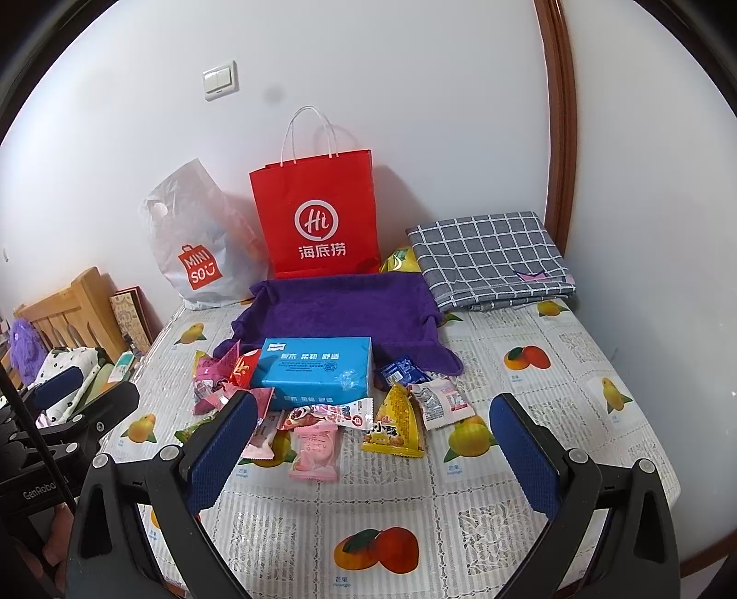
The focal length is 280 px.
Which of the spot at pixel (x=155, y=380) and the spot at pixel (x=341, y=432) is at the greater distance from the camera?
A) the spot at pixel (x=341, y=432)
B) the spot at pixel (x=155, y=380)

B

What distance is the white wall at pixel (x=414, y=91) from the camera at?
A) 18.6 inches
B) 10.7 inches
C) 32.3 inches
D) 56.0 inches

A

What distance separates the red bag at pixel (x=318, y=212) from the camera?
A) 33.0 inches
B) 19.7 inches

B

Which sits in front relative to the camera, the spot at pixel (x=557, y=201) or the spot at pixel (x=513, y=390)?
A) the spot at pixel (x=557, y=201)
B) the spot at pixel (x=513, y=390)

B

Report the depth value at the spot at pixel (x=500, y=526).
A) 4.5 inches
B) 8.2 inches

B

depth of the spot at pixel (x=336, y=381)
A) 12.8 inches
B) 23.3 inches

A

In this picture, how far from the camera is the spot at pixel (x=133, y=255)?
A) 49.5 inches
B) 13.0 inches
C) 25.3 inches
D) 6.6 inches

C

